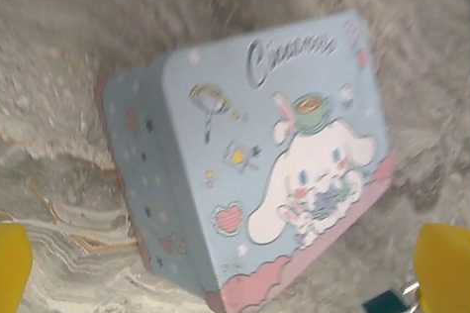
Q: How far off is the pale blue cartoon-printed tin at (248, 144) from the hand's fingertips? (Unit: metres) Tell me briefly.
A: It measures 0.098m.
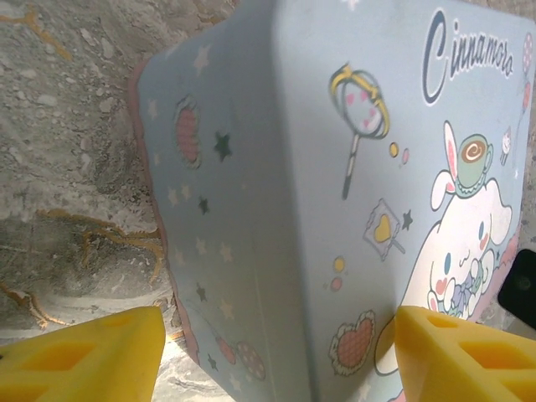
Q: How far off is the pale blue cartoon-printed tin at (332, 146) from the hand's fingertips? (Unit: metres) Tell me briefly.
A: It measures 0.056m.
